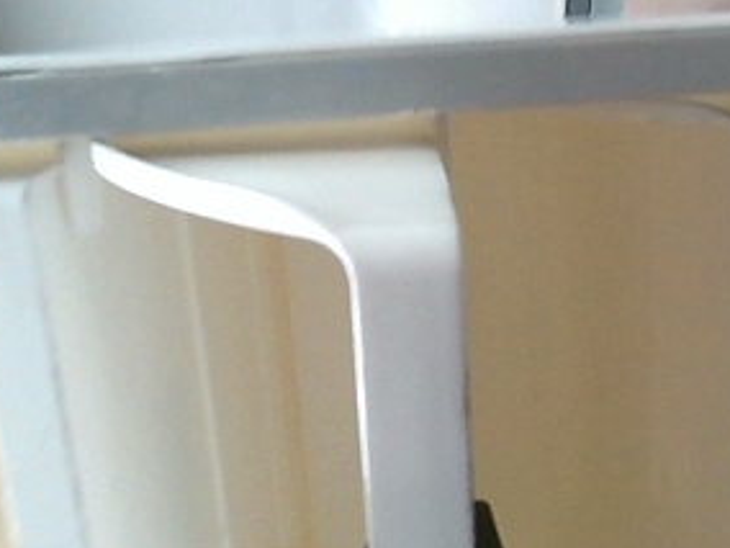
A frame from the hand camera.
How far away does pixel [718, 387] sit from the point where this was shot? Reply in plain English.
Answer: Seen from the camera, pixel [718, 387] lies at a depth of 0.196 metres.
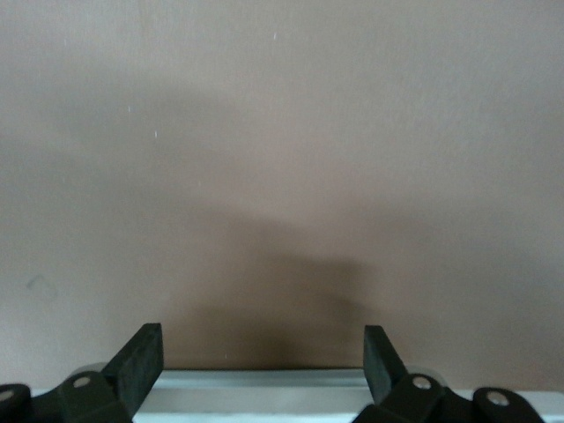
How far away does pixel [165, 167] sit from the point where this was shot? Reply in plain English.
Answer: Seen from the camera, pixel [165, 167] lies at a depth of 0.258 metres.
